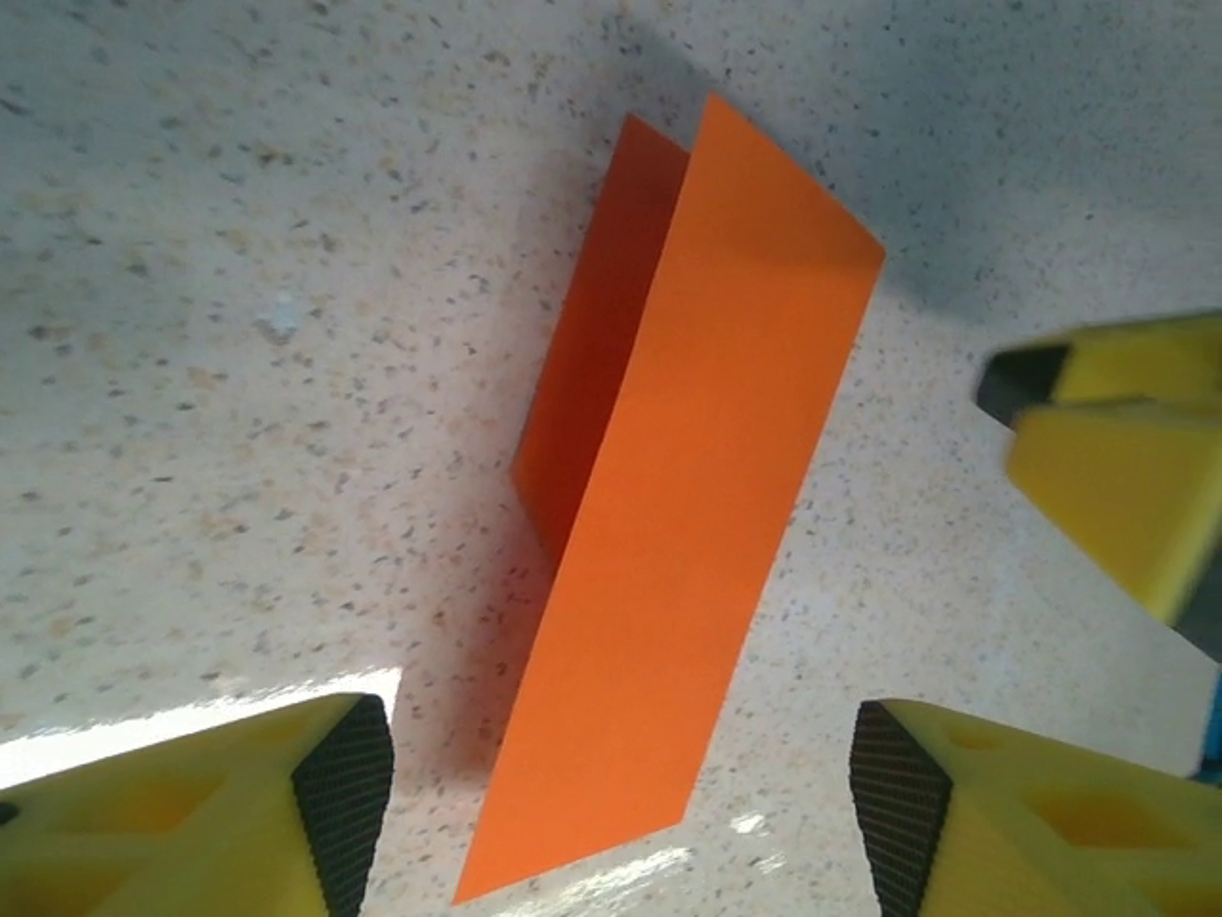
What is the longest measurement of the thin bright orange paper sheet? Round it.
19 cm
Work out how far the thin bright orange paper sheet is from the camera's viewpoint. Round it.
18 cm
